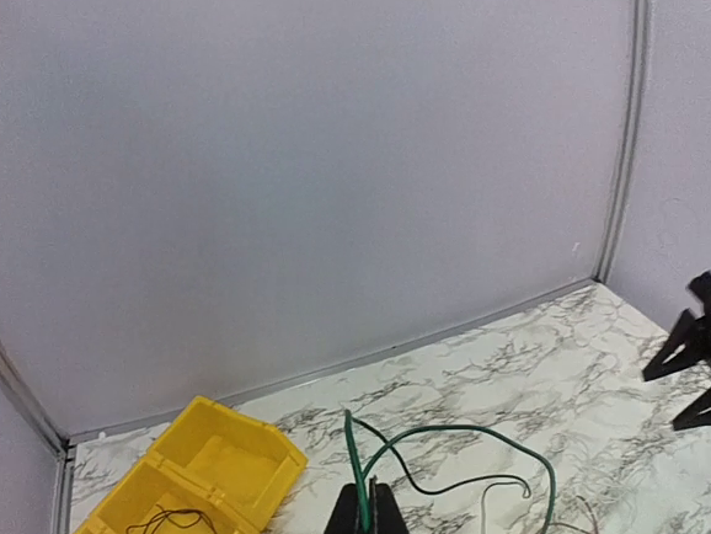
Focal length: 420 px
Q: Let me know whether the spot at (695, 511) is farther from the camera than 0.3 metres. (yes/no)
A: Yes.
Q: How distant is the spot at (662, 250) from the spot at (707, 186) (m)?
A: Approx. 0.180 metres.
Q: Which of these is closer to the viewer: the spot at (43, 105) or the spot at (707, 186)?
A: The spot at (43, 105).
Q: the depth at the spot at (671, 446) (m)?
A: Approx. 0.457 metres.
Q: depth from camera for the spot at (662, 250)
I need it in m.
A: Approx. 0.705 metres.
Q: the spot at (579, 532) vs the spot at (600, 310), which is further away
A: The spot at (600, 310).
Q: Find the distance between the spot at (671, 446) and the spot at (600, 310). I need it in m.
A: Approx. 0.345 metres.
